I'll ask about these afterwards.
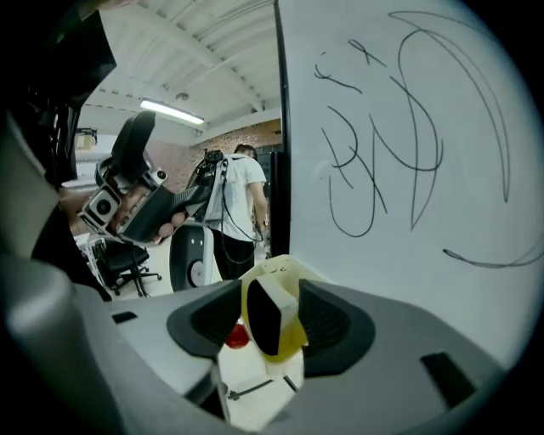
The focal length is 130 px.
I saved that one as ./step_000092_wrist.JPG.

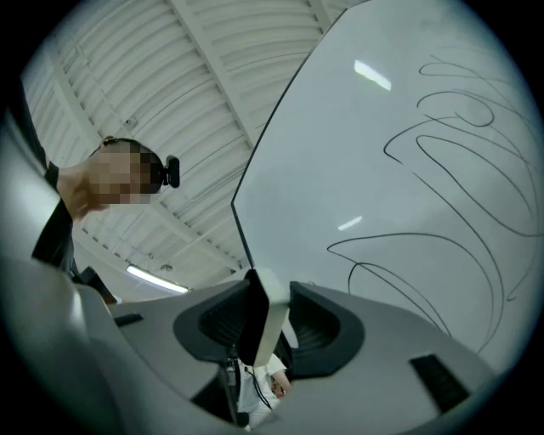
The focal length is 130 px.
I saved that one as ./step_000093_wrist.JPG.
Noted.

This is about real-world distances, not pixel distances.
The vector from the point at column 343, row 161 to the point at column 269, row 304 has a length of 0.203 metres.
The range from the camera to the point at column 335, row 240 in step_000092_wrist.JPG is 0.130 metres.
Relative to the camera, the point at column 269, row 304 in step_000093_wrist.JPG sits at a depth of 0.091 metres.
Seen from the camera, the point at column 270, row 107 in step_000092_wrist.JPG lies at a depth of 2.093 metres.
